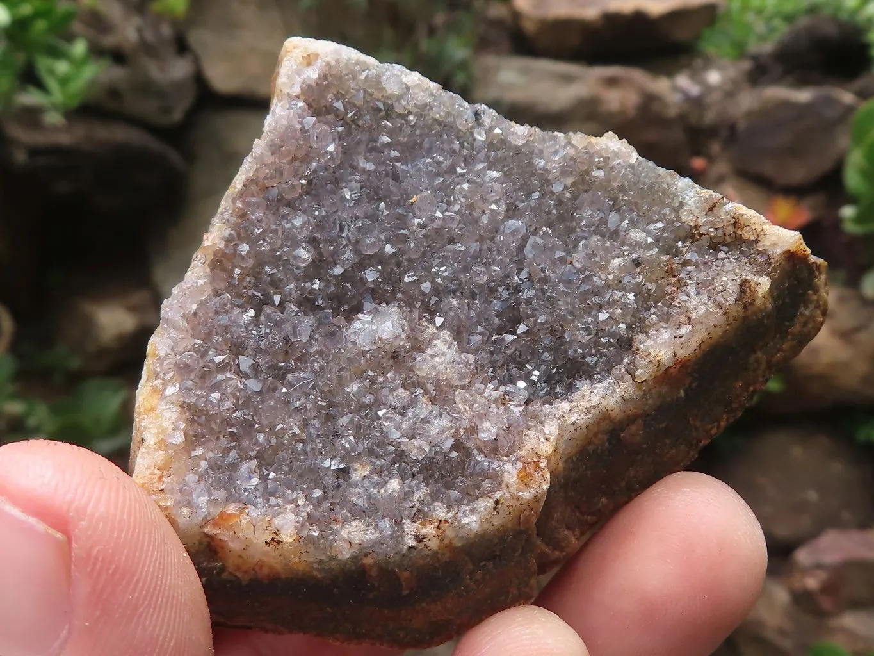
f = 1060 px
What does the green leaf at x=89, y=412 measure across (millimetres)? ~39 mm
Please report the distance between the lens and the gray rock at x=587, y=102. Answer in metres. ~0.892 m
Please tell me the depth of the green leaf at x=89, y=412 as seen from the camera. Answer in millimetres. ~735 mm
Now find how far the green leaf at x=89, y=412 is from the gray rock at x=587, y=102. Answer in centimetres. ~47.0 cm
